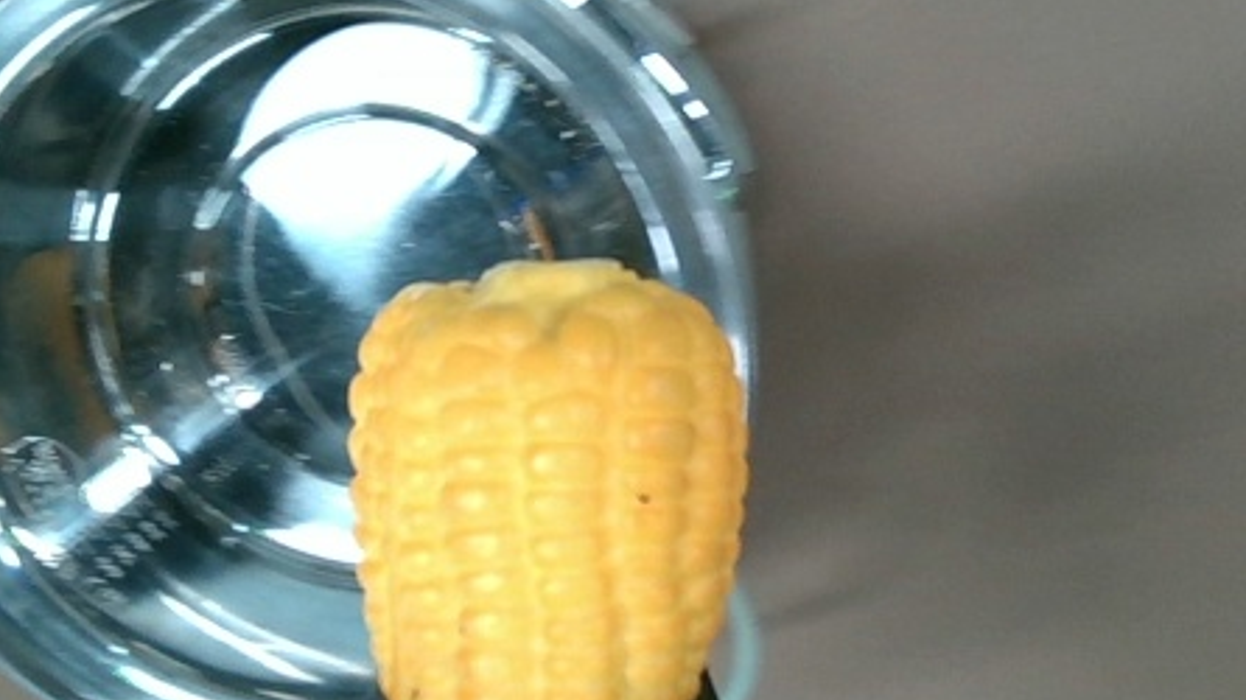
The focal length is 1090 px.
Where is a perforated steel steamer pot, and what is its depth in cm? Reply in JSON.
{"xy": [217, 119], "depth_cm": 34.4}
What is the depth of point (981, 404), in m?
0.403
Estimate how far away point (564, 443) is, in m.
0.120
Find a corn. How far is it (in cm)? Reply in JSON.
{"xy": [547, 407], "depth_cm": 12.0}
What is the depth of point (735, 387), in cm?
13.1
